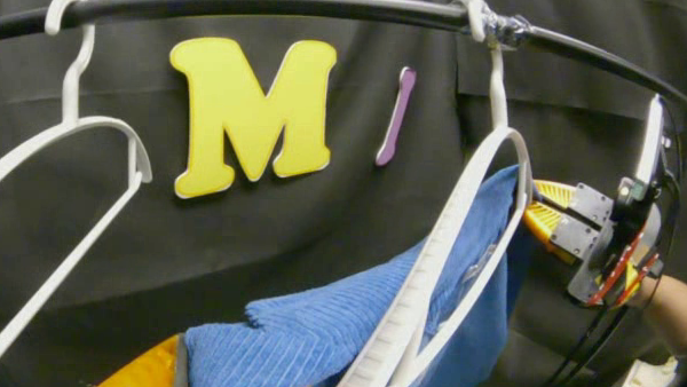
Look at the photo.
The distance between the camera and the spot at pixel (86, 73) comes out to 35.6 centimetres.
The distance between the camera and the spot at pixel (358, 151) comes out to 81.5 centimetres.
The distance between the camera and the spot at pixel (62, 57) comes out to 32.3 centimetres.
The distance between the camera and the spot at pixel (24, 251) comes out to 34.8 centimetres.
